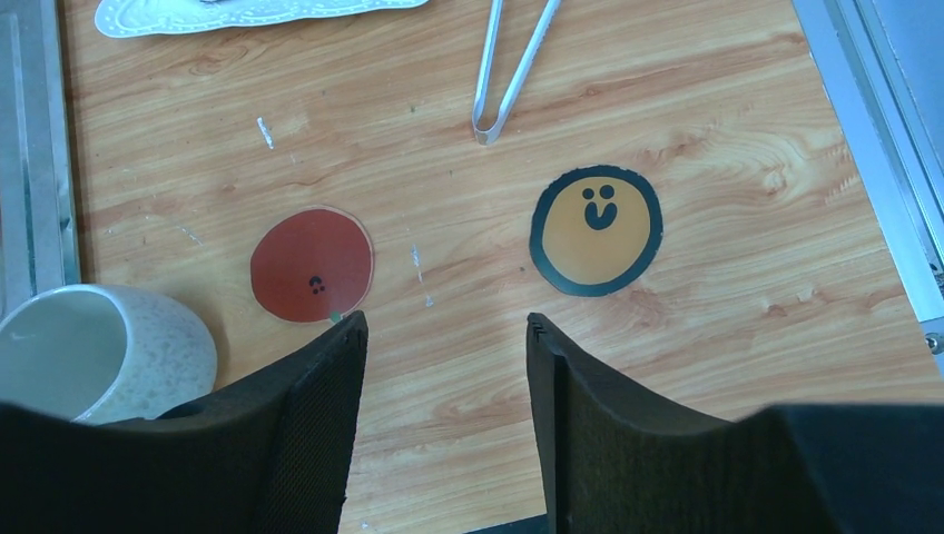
If this image were mirrored top-to-bottom, would the red disc then be to the left or right of the mug?
=> right
If this photo were printed on thin paper and viewed from the back against a light, which side would the mug be on, right or left?
=> right
To keep clear of the red disc, which way should the gripper head, right or left, from the camera's view?
=> right
